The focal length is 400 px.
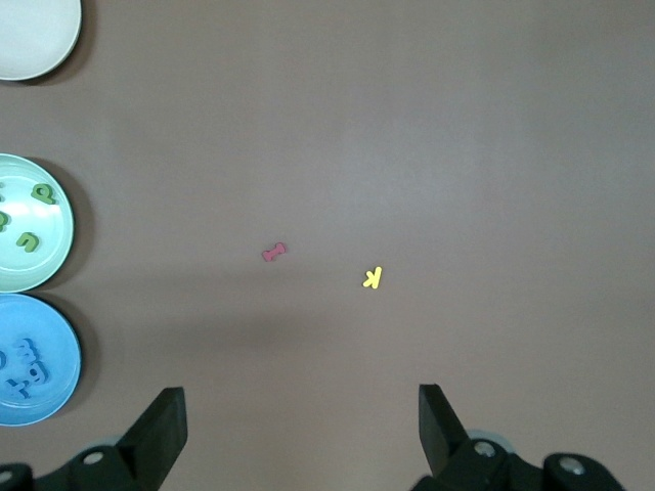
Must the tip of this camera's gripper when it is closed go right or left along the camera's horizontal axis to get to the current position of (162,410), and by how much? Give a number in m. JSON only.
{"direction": "left", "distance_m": 0.043}

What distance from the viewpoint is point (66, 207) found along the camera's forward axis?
56.6cm

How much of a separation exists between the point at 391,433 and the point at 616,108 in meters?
0.596

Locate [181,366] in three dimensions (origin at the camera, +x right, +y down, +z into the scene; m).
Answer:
(-0.226, 0.182, 0.601)

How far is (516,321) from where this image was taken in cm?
60.3

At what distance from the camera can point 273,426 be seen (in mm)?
610

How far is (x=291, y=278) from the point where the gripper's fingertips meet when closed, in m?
0.433

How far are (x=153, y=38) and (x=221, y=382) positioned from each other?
20.39 inches

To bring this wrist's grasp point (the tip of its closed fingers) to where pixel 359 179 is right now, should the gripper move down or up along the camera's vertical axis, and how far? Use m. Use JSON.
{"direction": "up", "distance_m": 0.160}

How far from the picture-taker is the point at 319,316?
0.598m

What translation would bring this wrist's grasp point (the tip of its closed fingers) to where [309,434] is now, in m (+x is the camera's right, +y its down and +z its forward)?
(-0.020, 0.231, 0.448)

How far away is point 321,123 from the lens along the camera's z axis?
1.900 ft

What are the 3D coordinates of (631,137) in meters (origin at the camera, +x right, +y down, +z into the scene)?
(0.451, -0.164, 0.585)

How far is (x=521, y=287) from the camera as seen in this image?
1.965 ft

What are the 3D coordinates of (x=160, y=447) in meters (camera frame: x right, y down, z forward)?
(-0.054, 0.064, 0.125)

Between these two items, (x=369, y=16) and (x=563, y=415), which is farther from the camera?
(x=563, y=415)

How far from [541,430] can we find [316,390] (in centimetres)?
35.9

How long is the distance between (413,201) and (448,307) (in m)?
0.170

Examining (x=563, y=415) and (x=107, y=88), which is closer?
(x=107, y=88)

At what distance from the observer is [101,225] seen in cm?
58.5

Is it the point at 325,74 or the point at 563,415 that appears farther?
the point at 563,415

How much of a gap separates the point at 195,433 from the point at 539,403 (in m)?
0.537

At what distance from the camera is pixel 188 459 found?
2.008 ft

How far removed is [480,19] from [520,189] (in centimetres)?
25.4

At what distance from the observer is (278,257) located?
0.591 metres
